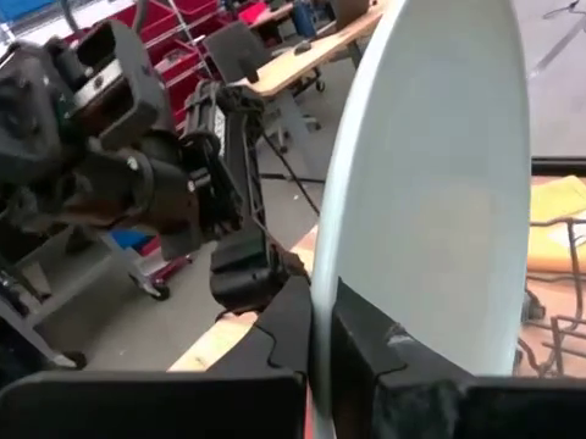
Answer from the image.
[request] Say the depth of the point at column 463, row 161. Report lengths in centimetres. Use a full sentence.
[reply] Along the camera's viewing axis, the point at column 463, row 161 is 15.7 cm out.
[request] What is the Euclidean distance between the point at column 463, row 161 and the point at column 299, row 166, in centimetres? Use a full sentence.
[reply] The estimated distance from the point at column 299, row 166 to the point at column 463, row 161 is 268.9 cm.
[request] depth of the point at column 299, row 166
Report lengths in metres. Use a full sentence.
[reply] Relative to the camera, the point at column 299, row 166 sits at a depth of 2.823 m.
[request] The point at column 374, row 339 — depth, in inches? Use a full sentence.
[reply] From the lens, the point at column 374, row 339 is about 2.7 in away.
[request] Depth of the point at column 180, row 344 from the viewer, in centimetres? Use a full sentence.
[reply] The point at column 180, row 344 lies at roughly 176.0 cm from the camera.
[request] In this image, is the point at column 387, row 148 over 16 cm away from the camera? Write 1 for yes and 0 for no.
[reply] 0
